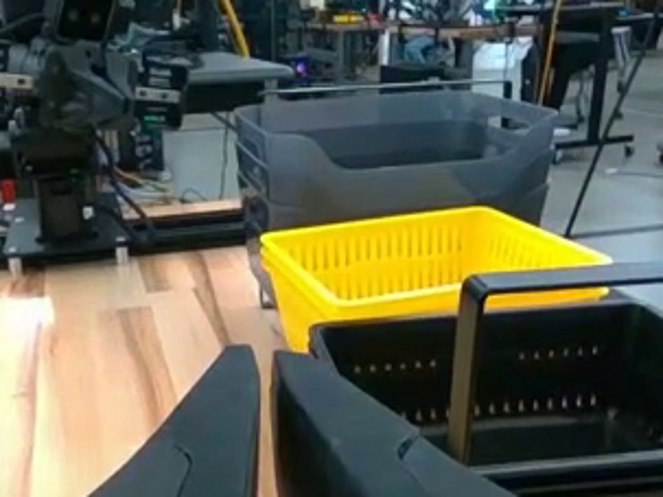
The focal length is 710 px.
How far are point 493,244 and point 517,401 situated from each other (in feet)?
0.376

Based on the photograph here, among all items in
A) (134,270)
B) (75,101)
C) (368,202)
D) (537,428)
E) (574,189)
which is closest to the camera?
(537,428)

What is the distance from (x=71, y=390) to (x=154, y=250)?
10.82 inches

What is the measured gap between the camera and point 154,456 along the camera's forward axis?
0.068 meters

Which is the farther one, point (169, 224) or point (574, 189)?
point (574, 189)

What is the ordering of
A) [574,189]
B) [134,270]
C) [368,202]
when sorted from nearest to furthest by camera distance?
1. [368,202]
2. [134,270]
3. [574,189]

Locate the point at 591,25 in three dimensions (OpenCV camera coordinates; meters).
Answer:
(1.487, -1.304, 4.453)

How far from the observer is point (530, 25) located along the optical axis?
433.7 centimetres

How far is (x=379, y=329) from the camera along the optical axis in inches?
12.61

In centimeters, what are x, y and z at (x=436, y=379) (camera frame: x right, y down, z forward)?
(4.7, 6.1, 34.1)

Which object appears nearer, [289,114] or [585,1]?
[289,114]

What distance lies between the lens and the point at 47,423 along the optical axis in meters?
0.425

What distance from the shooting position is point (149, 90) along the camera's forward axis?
1.892ft

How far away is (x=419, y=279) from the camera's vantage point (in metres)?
0.459

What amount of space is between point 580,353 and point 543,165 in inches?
6.02

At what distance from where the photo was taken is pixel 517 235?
0.438 metres

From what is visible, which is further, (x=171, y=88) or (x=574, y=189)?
(x=574, y=189)

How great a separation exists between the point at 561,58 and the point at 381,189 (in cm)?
428.8

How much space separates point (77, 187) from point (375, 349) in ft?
1.505

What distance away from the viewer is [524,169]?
1.548ft

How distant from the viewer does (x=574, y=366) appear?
37.0cm

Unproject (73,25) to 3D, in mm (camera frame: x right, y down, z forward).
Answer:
(-202, -176, 528)

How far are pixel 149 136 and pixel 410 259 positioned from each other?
31.7 cm
